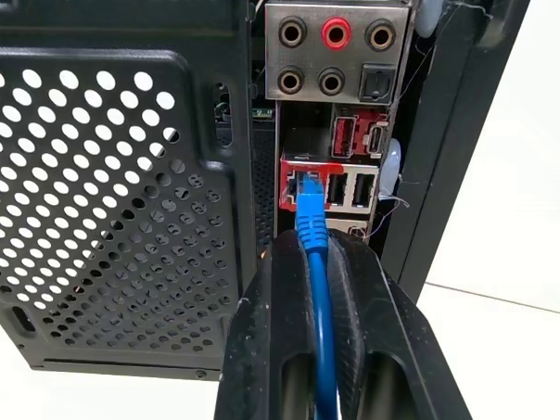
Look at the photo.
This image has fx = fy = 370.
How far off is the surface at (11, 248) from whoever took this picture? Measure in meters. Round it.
0.14 meters
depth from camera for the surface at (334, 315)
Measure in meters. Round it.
0.07 meters
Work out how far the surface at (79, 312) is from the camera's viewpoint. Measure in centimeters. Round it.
16 centimeters
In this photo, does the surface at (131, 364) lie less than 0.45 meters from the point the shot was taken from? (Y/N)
Y
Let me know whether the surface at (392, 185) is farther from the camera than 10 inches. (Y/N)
N
